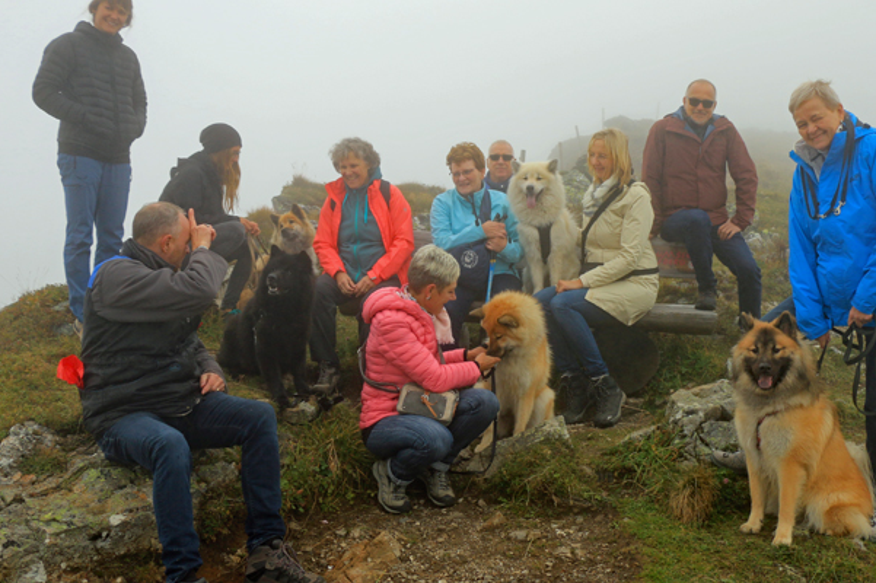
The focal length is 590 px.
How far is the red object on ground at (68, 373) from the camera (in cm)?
305.3
